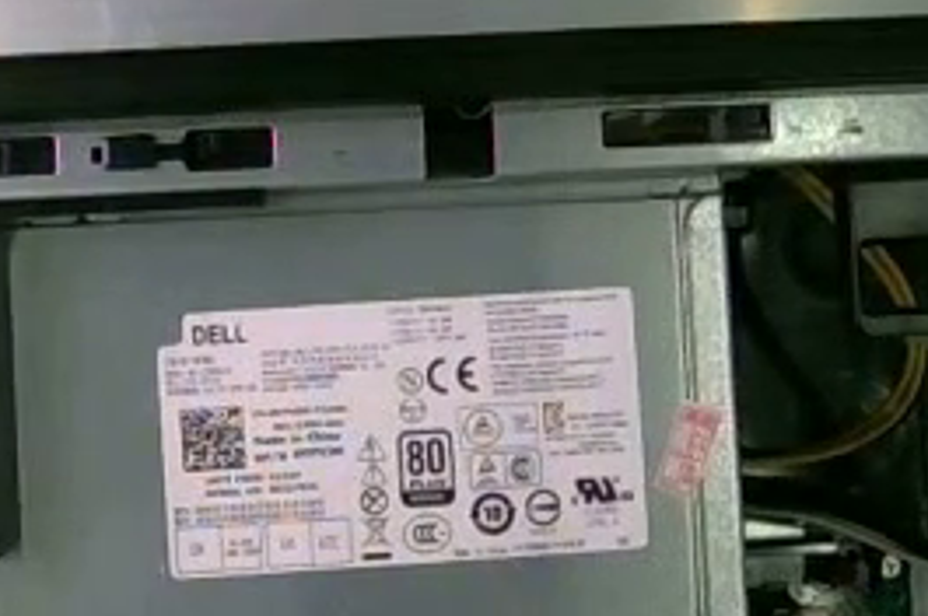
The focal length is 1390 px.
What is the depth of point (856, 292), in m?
0.23
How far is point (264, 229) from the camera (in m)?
0.22
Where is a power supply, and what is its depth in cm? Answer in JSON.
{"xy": [386, 439], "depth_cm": 22.4}
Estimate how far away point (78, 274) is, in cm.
22.4
